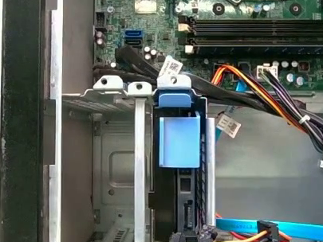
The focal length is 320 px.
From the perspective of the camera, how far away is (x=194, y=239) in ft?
0.512

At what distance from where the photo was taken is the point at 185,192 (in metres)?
0.167

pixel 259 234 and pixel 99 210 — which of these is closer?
pixel 259 234

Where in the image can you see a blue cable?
[315, 232]

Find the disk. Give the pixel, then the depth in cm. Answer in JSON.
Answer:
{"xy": [178, 191], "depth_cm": 16.7}

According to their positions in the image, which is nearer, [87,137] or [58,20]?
[58,20]

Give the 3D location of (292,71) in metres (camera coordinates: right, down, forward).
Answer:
(0.126, -0.047, 0.299)

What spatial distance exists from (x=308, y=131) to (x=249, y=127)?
0.268 feet

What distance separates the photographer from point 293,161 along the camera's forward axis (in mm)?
315

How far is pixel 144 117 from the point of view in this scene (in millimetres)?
166

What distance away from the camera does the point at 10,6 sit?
152mm

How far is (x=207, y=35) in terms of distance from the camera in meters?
0.297

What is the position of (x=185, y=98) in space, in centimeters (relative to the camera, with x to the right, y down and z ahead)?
(1.2, -1.1, 15.9)

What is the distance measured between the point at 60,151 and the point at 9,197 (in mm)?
31

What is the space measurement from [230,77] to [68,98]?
6.15 inches

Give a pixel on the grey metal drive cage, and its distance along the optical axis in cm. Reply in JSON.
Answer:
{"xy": [112, 161], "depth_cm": 31.8}

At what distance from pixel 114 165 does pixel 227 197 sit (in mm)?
119

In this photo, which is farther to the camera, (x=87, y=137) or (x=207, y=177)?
(x=87, y=137)

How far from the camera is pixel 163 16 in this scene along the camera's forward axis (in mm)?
308

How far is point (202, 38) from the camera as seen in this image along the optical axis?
0.990 feet
